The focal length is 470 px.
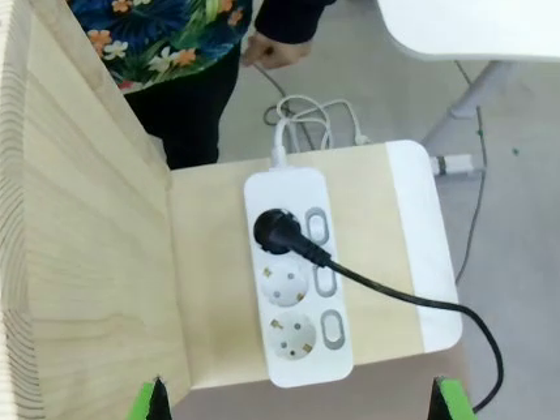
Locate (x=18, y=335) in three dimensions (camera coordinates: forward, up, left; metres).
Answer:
(0.124, -0.036, 0.079)

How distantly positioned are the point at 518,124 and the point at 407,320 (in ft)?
4.493

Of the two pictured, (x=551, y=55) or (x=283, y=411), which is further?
(x=551, y=55)

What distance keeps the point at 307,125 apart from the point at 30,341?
137.3 centimetres

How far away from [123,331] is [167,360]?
9.5 cm

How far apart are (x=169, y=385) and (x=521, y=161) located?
4.910 feet

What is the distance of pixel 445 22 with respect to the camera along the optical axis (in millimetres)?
556

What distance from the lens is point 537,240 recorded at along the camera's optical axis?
1401 millimetres

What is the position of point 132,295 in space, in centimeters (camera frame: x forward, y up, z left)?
(26.1, -4.8, 8.5)

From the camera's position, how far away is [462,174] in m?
1.449

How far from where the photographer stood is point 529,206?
56.21 inches

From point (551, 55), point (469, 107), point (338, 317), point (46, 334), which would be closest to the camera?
point (46, 334)

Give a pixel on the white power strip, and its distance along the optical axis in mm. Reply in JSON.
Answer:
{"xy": [296, 279], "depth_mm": 370}

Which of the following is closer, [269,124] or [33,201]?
[33,201]

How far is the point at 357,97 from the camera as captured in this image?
1.487 meters

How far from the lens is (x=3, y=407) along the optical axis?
0.111 meters

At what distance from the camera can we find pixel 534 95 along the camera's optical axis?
60.14 inches

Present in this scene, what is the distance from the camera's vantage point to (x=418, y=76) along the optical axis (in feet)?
4.971
